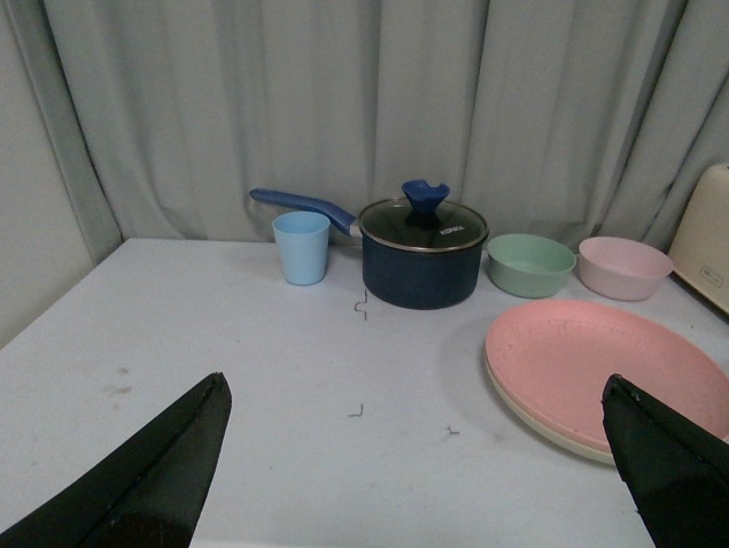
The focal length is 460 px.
[request] What is the depth value of the spot at x=526, y=59? I need it in cm. Leave out the unit.
[reply] 55.6
[request] The spot at x=255, y=469 is it farther from camera than the spot at x=45, y=40?
[reply] No
[request] What depth would a depth sensor at the camera report for the spot at x=139, y=475? I need it in cm. Leave out the unit.
[reply] 6.8
[request] Depth of the spot at x=198, y=470 from the viewer? I need it in cm. Leave out the unit.
[reply] 8.5
